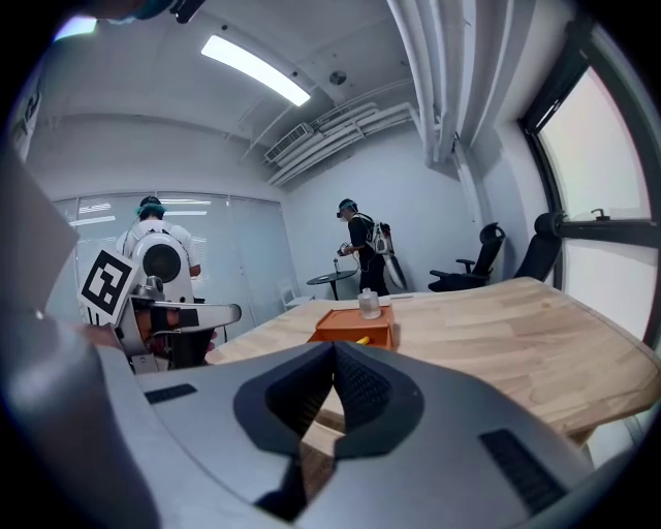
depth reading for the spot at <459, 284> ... 1.2 m
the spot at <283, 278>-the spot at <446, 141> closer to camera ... The spot at <446, 141>
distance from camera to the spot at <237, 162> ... 2.2 m
